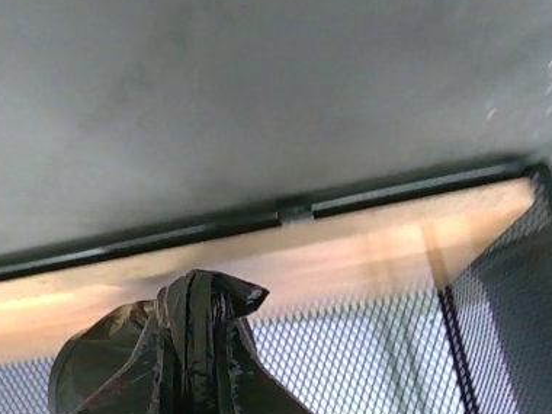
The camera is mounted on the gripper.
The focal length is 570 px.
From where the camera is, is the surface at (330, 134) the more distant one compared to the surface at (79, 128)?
Yes.
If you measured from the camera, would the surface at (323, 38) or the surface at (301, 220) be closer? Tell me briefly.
The surface at (323, 38), it seems.
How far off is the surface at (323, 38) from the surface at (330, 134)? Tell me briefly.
Straight line: 4 cm.
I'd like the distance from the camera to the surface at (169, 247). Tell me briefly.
Approximately 18 cm.
